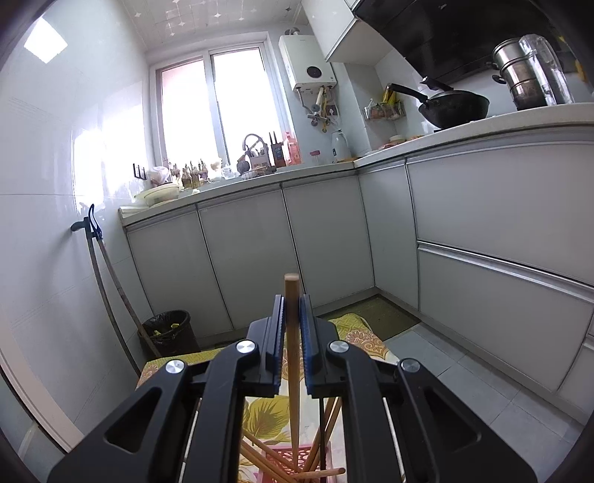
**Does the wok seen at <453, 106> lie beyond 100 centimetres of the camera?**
no

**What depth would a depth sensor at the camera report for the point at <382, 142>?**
around 134.7 centimetres

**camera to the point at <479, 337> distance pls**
around 52.6 centimetres

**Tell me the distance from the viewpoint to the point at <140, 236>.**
around 92.3 centimetres

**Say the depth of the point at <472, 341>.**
around 55.9 centimetres

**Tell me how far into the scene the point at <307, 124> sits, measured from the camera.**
around 154.2 centimetres

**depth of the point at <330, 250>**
around 114.2 centimetres

